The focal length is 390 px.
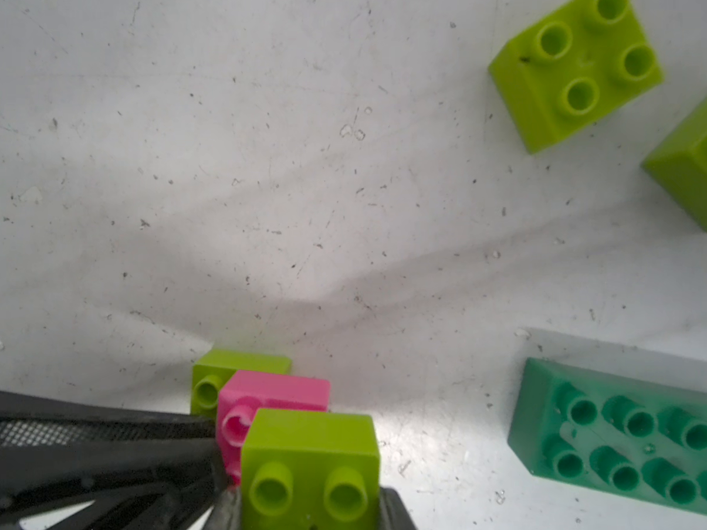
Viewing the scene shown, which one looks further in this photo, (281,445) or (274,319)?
(274,319)

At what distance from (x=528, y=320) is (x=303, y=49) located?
0.389 feet

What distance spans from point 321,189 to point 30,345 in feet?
0.433

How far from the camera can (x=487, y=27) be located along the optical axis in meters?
0.141

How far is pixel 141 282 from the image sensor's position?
0.145m

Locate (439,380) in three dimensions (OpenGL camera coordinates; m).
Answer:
(0.030, -0.039, -0.145)

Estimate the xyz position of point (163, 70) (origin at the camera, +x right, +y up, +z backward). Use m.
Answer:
(-0.070, 0.067, -0.142)

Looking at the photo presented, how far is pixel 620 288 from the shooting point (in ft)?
0.471

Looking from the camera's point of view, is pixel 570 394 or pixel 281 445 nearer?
pixel 281 445

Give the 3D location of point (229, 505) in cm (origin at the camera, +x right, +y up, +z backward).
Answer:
(-2.7, -4.9, -8.1)

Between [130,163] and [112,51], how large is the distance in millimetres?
38

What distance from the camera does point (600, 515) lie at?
0.480 ft

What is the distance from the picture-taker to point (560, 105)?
0.396 ft

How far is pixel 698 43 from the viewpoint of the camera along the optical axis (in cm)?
14.1

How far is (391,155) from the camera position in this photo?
0.142 metres

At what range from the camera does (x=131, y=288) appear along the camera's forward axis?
0.477 feet

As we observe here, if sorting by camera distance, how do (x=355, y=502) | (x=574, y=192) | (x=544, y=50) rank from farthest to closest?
(x=574, y=192) → (x=544, y=50) → (x=355, y=502)

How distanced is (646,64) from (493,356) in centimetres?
9.1

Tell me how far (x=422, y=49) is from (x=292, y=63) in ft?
0.147

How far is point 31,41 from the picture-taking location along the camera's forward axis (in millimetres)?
142

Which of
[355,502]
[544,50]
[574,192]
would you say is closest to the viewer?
[355,502]

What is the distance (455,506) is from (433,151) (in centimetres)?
12.1

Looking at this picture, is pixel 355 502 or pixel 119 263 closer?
pixel 355 502
